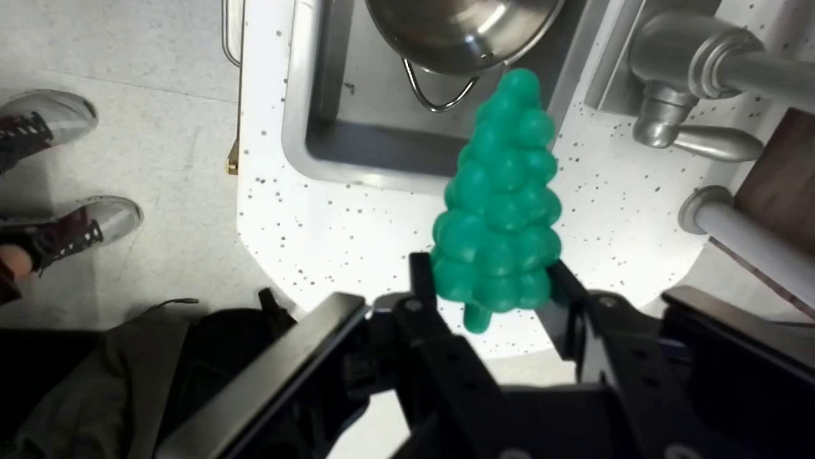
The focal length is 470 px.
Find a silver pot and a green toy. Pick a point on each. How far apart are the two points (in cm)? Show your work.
Silver pot: pixel (460, 37), depth ≈ 31.6 cm
Green toy: pixel (496, 249), depth ≈ 14.5 cm
Offset in the image plane ≈ 13.7 cm
Depth offset = 31.6 − 14.5 = 17.1 cm
Total distance = √(offset in the image plane² + depth offset²) = √(13.7² + 17.1²) = 21.9 cm
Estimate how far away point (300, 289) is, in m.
0.37
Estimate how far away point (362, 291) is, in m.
0.38
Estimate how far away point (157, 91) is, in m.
0.81
